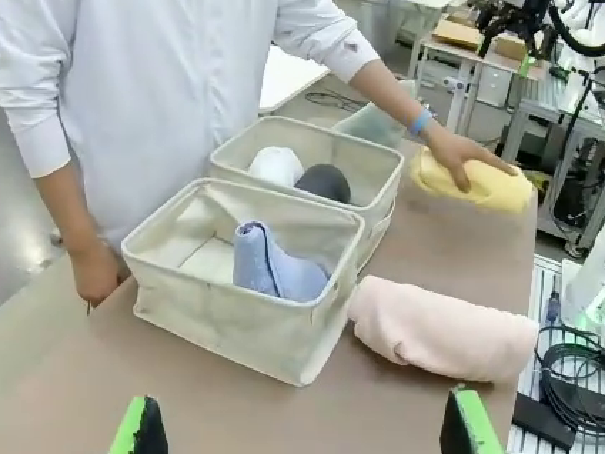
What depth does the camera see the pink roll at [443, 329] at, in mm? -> 639
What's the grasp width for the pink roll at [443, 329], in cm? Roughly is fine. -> 10
